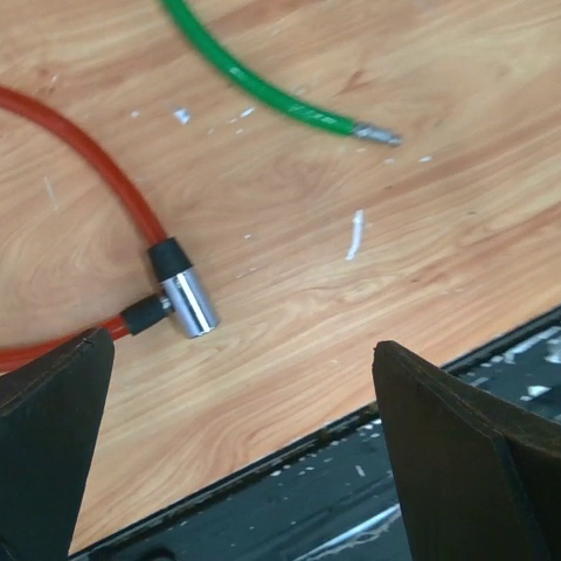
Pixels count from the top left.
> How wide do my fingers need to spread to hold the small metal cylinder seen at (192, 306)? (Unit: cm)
around 2.2cm
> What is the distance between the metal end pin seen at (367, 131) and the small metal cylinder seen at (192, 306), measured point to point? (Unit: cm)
around 15.9cm
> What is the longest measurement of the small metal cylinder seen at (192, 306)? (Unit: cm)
around 3.9cm
